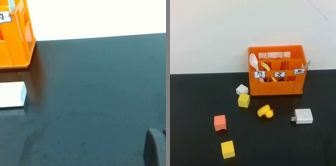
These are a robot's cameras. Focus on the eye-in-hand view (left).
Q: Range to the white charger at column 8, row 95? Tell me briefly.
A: 40.0 centimeters.
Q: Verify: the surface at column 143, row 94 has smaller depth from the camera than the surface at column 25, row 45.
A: Yes
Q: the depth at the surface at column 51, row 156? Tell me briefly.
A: About 32.6 centimeters.
